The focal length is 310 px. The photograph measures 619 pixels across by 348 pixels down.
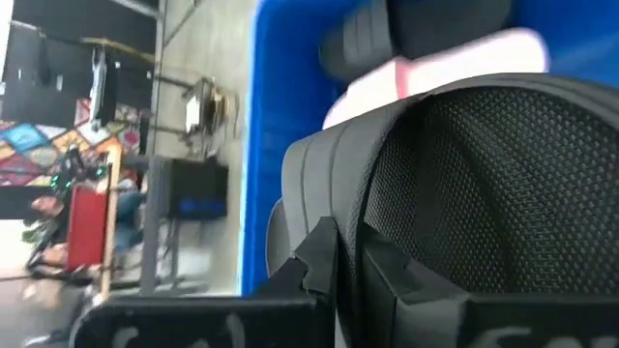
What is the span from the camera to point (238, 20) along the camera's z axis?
101.85 inches

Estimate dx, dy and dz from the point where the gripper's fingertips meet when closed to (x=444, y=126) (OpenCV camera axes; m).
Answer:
(0.041, -0.039, 0.012)

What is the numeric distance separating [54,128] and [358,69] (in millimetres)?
3063

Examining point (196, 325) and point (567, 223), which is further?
point (567, 223)

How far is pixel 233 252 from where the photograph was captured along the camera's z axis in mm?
2371

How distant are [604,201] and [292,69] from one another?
38.8 centimetres

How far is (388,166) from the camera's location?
135mm

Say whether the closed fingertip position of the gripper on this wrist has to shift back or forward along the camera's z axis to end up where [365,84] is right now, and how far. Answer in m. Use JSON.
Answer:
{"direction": "forward", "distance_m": 0.279}

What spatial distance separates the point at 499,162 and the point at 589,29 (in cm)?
31.7

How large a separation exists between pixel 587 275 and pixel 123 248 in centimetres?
294.7

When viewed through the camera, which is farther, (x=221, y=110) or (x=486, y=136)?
(x=221, y=110)

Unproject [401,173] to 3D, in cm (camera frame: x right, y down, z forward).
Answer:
(3.8, -0.1, 13.3)

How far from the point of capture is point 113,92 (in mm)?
2560

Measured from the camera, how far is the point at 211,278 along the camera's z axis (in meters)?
2.619

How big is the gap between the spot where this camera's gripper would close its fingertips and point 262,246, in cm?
29.6

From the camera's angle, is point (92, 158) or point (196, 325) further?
point (92, 158)

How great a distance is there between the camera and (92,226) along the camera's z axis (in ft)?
7.236

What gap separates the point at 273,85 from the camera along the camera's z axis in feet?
1.352

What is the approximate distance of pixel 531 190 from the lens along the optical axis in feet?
0.348

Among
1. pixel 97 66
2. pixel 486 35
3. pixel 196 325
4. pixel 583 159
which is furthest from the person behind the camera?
pixel 97 66

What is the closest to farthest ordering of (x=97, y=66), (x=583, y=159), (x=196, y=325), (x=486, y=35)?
(x=196, y=325)
(x=583, y=159)
(x=486, y=35)
(x=97, y=66)

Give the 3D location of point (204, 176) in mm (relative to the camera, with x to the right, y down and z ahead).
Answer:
(-891, -4, 2588)

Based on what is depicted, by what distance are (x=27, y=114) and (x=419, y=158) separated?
3283 millimetres

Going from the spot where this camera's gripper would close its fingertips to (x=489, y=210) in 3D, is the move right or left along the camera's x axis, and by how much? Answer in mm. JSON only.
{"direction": "right", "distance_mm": 56}

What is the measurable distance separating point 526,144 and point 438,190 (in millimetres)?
35

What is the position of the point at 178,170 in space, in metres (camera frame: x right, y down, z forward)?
(-1.070, -0.050, 2.497)

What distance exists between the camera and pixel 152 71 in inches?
110.83
